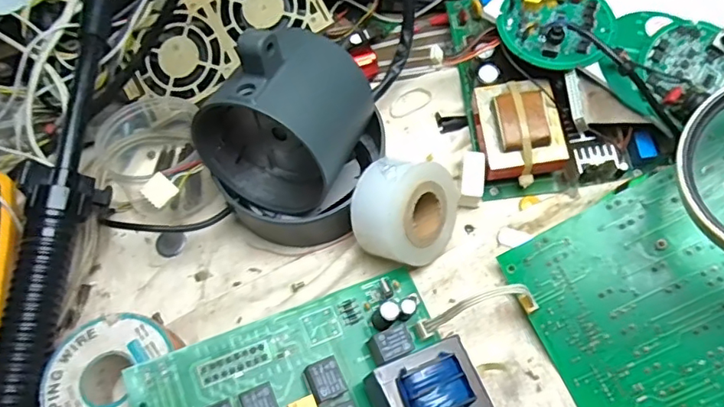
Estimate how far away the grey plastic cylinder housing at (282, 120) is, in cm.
31.2
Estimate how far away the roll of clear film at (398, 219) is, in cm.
31.4
